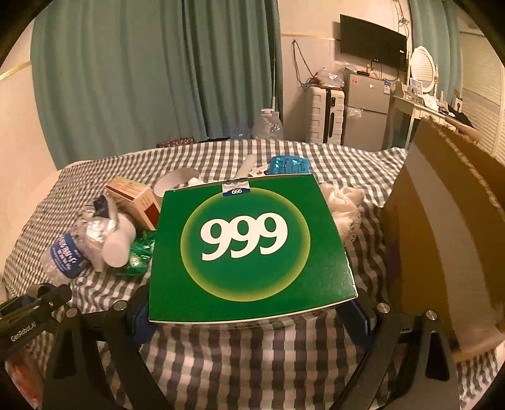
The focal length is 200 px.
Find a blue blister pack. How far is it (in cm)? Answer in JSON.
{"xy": [289, 165], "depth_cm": 34.3}
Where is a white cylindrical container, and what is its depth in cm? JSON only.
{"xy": [118, 244], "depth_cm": 18.9}
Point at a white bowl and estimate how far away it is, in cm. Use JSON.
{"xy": [177, 181], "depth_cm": 34.6}
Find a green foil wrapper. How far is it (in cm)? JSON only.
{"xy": [139, 255], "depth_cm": 21.1}
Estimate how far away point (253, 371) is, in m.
0.127
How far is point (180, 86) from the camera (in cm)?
145.1
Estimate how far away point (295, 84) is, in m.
1.501
